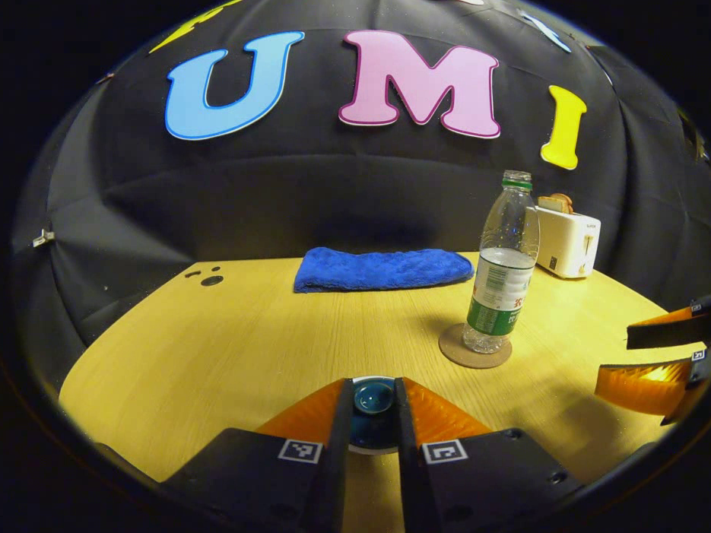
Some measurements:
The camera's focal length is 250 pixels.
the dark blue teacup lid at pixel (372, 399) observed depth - 0.12 meters.
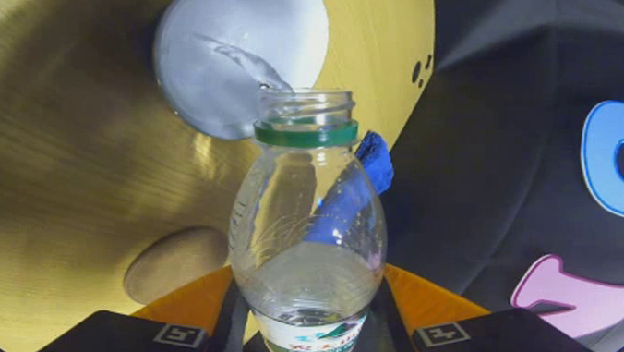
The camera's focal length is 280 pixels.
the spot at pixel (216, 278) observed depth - 0.12 meters.
